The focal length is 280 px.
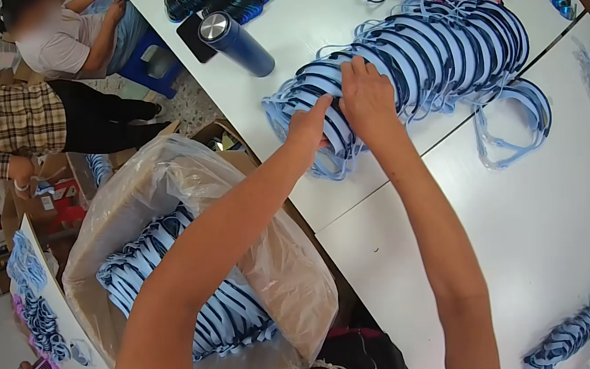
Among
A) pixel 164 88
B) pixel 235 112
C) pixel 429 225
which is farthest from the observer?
pixel 164 88

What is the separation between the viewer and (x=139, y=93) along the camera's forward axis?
63.77 inches

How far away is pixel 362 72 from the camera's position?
391 millimetres

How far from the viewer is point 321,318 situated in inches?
15.58

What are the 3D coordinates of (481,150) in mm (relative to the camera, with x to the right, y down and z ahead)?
(410, -86, 506)

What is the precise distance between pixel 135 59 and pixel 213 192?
4.227 ft

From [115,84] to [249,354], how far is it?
6.863 ft

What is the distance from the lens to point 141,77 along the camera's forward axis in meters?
1.478

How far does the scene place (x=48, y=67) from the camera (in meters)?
0.692

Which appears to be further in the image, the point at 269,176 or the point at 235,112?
the point at 235,112

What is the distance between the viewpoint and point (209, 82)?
639mm

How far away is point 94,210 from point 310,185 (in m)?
0.452

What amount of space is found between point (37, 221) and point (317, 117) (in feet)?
6.897

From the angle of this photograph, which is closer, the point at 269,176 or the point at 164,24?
the point at 269,176

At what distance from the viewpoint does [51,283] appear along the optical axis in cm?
97.3

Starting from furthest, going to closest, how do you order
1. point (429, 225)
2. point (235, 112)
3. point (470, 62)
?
point (235, 112) > point (470, 62) > point (429, 225)

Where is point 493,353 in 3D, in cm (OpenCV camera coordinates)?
(24.0, 18.5, 21.5)

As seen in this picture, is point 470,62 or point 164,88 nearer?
point 470,62

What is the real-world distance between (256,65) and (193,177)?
1.081ft

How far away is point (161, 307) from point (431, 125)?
578 mm

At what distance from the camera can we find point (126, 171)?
1.273 feet

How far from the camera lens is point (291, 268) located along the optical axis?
0.409 metres

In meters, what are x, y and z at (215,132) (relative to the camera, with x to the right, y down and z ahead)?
(-0.223, -0.150, 0.757)
